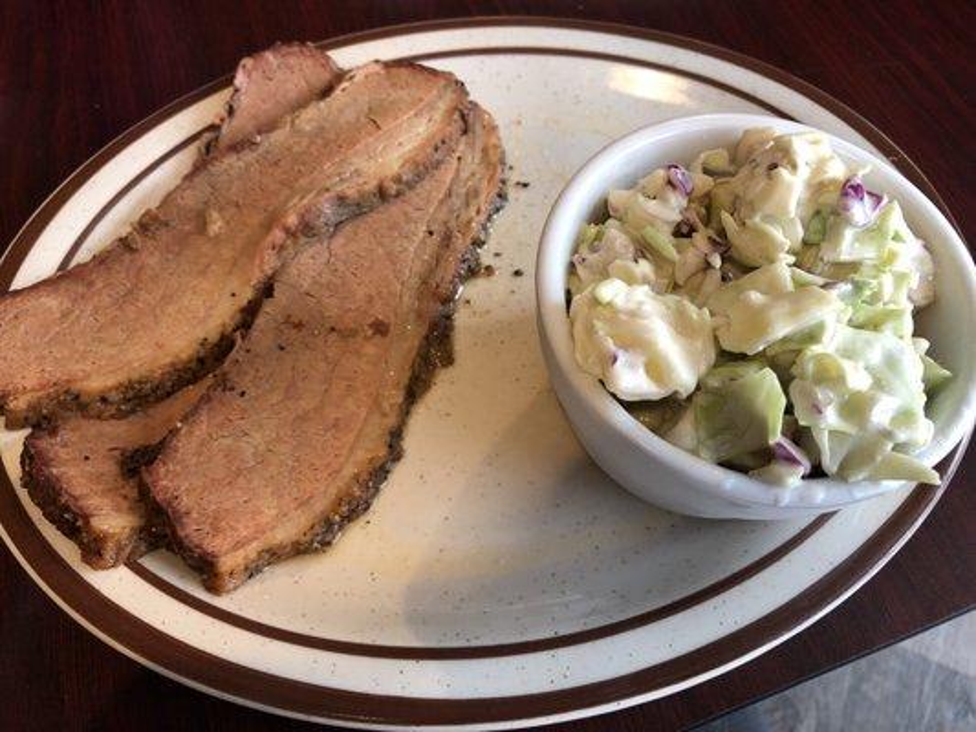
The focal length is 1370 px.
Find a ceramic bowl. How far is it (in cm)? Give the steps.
Pixel: (671, 462)
Edge pixels: (539, 308), (975, 366)
Size in pixels = √((975 - 539)² + (366 - 308)²) = 440 px
Real size ≈ 11.3 cm
Distance from the camera = focal length · real size / size in pixels = 1370 · 11.3 / 440 = 35.2 cm
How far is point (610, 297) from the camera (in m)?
0.335
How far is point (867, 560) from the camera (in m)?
0.366
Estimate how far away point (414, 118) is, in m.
0.451
